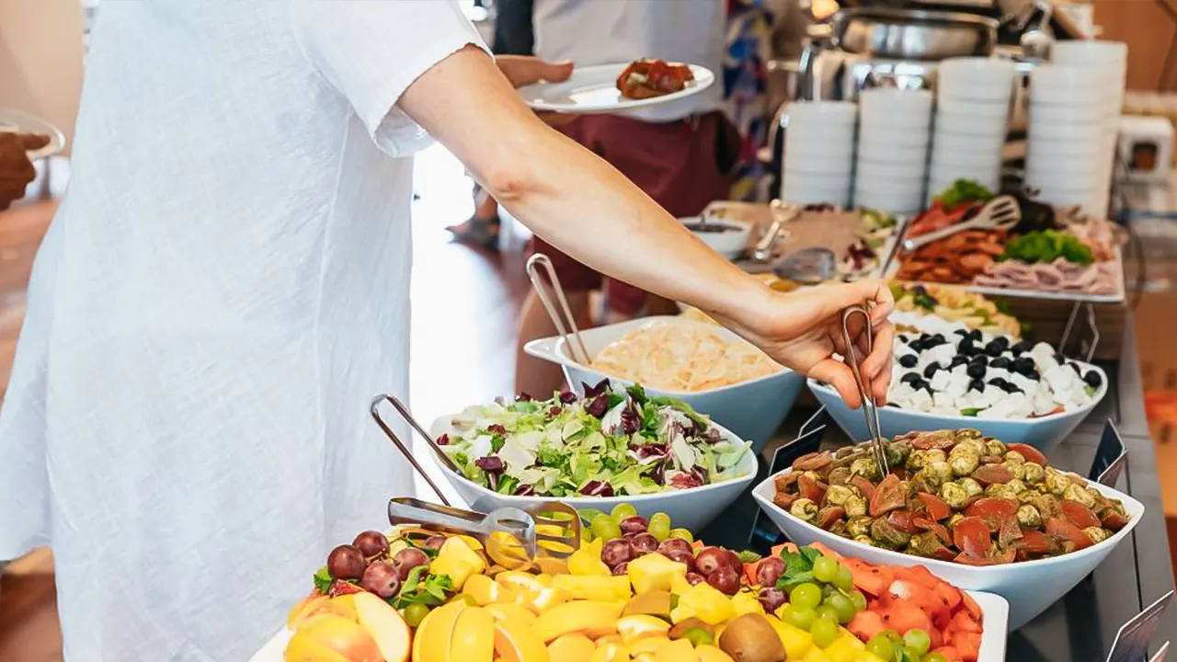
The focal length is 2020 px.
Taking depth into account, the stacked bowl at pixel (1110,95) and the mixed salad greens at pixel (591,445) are 5.8 feet apart.
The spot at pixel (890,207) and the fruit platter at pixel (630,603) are 6.3 feet apart.
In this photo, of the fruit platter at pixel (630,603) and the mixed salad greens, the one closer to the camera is the fruit platter.
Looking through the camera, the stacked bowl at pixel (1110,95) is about 10.4 feet away.
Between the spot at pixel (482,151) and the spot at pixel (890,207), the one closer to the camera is the spot at pixel (482,151).
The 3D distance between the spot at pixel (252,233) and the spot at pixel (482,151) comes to 1.2 feet.
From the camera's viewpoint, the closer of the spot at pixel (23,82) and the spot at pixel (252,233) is the spot at pixel (252,233).
